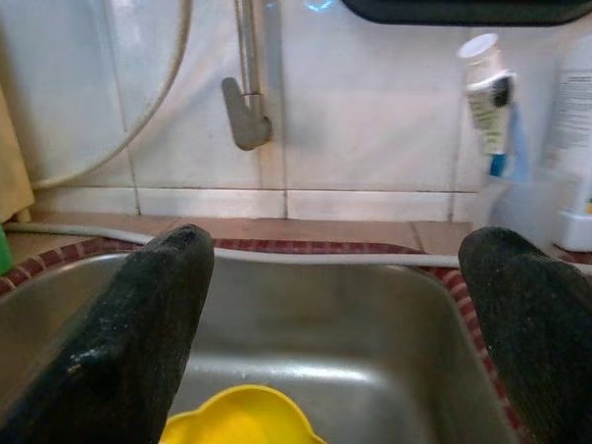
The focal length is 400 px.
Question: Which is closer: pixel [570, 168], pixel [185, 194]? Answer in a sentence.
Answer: That's pixel [570, 168].

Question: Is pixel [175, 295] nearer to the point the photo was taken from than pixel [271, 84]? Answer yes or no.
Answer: Yes

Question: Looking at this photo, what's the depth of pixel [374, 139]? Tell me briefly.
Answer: About 43.2 cm from the camera.

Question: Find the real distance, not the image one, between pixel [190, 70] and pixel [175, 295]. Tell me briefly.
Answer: Looks like 40.7 cm.

